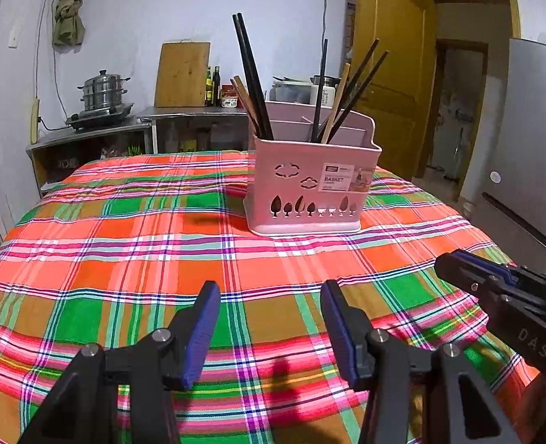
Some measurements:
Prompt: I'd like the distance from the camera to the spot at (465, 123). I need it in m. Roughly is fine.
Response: around 2.91 m

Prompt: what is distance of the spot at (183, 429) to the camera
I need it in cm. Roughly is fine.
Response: around 10 cm

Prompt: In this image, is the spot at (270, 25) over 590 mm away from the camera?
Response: yes

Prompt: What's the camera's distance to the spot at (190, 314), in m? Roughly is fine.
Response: around 0.09 m

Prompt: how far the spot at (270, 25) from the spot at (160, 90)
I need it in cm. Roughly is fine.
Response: around 85 cm

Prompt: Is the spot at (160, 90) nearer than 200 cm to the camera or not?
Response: yes

